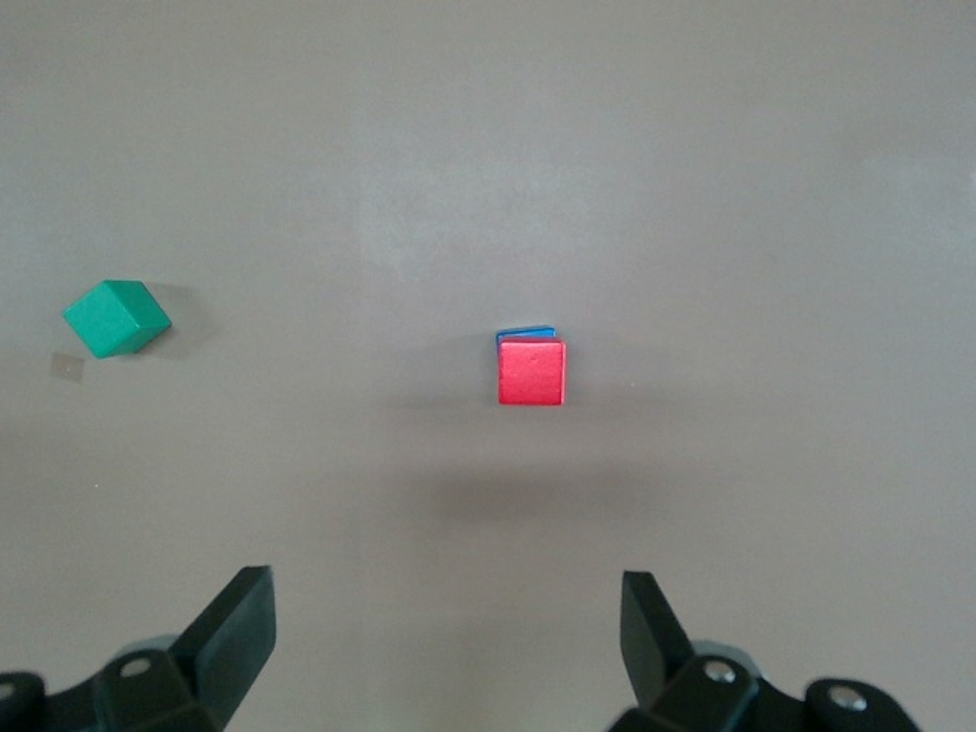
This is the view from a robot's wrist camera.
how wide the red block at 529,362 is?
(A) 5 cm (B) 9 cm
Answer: (A)
